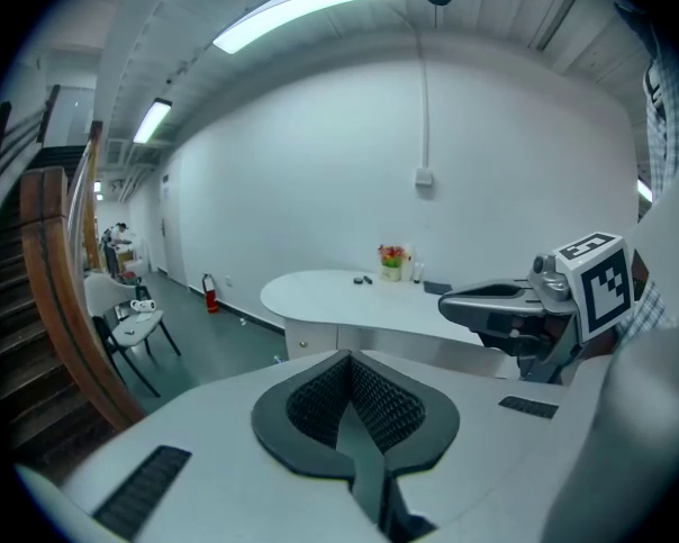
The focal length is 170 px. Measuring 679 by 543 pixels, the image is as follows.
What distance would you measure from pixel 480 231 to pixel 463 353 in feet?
2.071

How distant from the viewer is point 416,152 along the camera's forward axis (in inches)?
29.54

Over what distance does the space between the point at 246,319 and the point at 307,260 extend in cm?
113.3

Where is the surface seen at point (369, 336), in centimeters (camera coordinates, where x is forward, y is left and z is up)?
(115.1, -20.9, -46.4)

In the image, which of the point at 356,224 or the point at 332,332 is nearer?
the point at 332,332

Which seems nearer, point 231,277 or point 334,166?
point 334,166

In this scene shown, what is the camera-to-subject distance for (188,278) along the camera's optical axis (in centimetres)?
221.0

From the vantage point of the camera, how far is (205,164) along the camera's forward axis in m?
1.441

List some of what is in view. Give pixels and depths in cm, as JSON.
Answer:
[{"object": "cabinet", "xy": [307, 337], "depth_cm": 64.2}]

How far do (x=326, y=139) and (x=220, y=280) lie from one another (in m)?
1.811

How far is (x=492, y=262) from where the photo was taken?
0.736m

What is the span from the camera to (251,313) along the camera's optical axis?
5.436 ft

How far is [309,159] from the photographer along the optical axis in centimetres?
98.9

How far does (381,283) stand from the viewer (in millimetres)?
867

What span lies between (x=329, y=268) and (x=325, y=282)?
291 millimetres

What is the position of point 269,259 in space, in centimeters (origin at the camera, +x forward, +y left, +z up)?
(134.1, 57.9, 10.0)

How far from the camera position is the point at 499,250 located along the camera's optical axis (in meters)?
0.706

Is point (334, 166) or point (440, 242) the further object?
point (334, 166)
